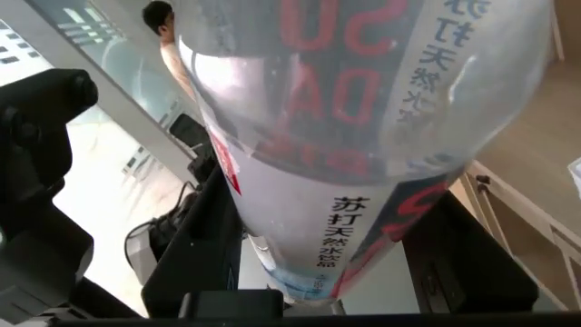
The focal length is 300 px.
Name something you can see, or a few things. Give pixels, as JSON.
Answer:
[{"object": "bottle", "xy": [363, 136]}]

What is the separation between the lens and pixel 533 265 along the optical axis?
0.91 meters

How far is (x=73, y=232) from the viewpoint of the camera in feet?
0.80

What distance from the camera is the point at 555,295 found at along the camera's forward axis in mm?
853

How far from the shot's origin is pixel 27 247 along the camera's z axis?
0.700 ft

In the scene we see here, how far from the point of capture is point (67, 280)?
0.23 meters

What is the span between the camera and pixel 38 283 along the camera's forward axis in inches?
8.72

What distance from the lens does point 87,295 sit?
0.851 feet
